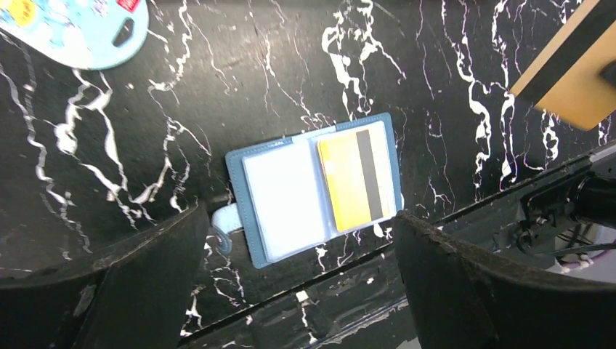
From the end effector fingertips to the card holder at [272, 193] it is 10.9cm.
The camera depth at the tan striped card at [574, 87] is 18.4cm.
From the viewpoint of this photo, the yellow-orange card at [347, 182] is 28.3cm away.
The left/right gap between the gripper fingers and the tan striped card at [574, 87] measures 16.4cm right.
Lining my fingers up with the yellow-orange card at [347, 182] takes a sideways move of 4.3cm right.
